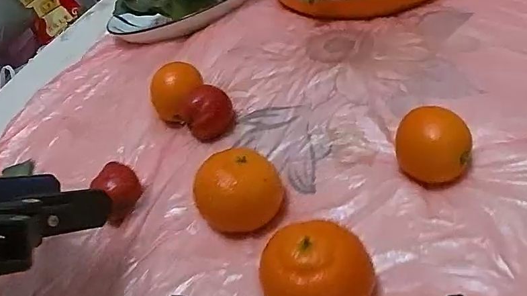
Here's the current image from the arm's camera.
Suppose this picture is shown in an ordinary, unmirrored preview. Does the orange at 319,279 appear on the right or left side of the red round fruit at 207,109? right
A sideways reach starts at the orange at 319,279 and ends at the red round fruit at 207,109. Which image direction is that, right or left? left
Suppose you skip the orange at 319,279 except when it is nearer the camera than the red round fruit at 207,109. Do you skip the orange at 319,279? no
